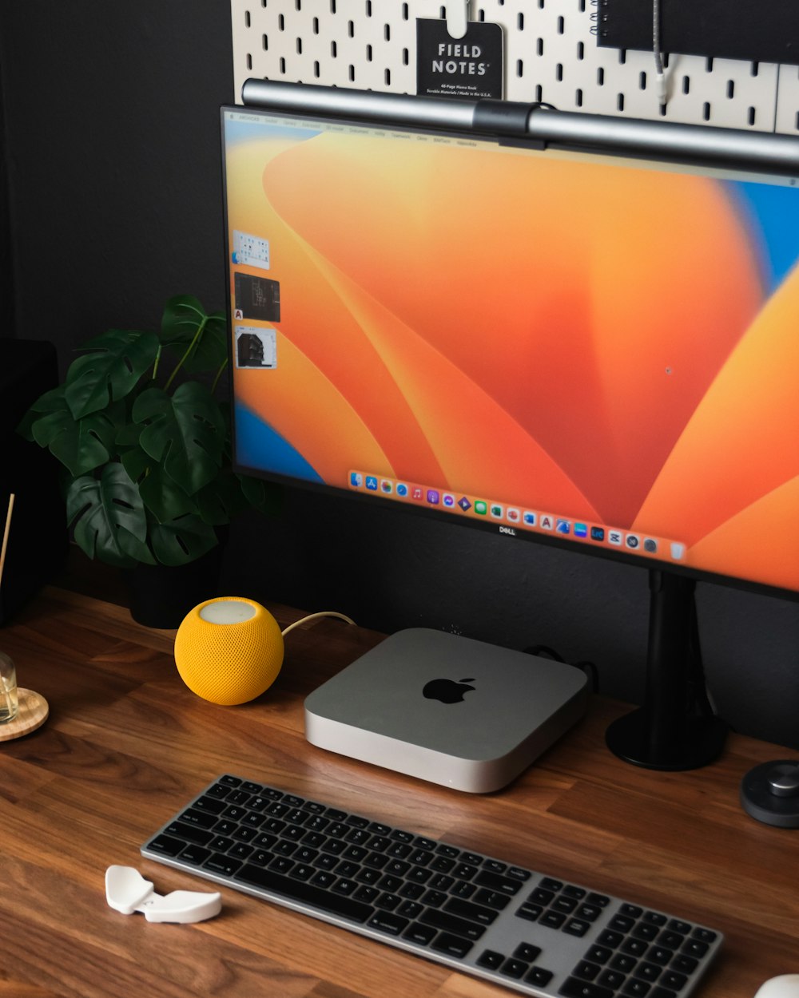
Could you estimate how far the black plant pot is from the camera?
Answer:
195 cm
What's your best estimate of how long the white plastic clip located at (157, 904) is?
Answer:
9 cm
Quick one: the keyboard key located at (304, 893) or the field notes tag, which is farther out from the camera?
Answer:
The field notes tag
